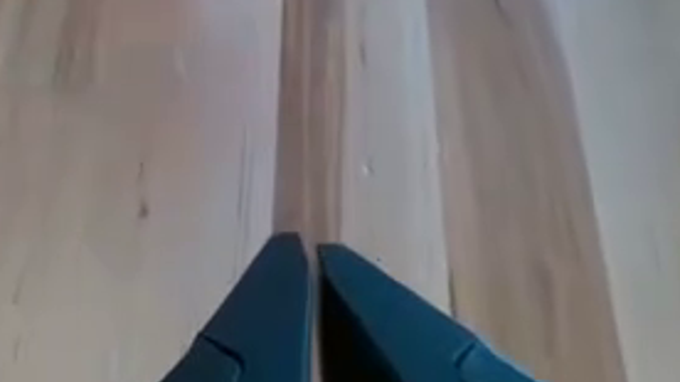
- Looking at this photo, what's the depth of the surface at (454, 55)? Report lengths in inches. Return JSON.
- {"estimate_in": 9.2}
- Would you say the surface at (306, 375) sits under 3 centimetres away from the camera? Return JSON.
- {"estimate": false}
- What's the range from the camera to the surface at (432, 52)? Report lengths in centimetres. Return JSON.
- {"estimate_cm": 23.1}
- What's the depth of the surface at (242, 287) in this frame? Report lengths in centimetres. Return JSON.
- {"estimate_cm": 8.6}
